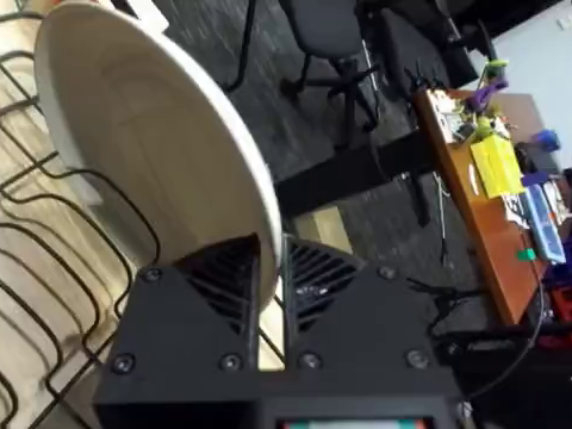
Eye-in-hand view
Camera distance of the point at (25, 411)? about 9.2 inches
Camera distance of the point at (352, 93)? about 91.4 inches
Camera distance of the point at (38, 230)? about 10.4 inches
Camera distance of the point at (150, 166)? about 8.9 inches
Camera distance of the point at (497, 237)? about 49.5 inches
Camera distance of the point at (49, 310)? about 10.1 inches
